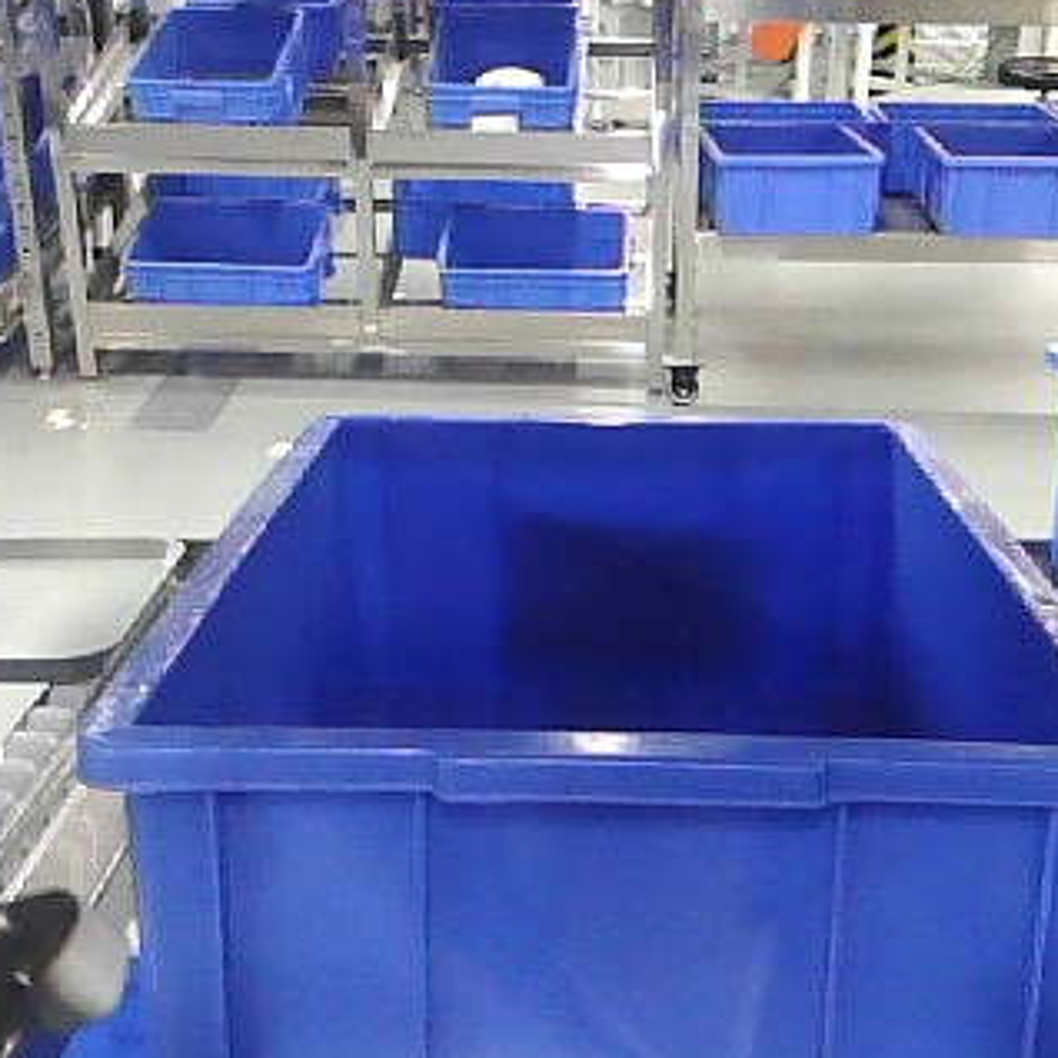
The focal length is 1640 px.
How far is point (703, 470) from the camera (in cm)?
95.9
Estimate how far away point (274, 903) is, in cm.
54.5
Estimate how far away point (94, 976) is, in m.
0.357
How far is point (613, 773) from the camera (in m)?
0.509
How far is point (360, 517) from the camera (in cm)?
96.8
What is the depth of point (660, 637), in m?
0.986
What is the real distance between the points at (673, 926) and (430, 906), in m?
0.081
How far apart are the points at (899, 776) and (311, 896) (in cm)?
19.7
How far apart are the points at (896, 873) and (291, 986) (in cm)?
20.7
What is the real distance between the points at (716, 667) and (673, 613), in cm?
4.2
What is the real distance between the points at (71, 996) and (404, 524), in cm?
62.3
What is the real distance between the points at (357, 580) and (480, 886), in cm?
46.0
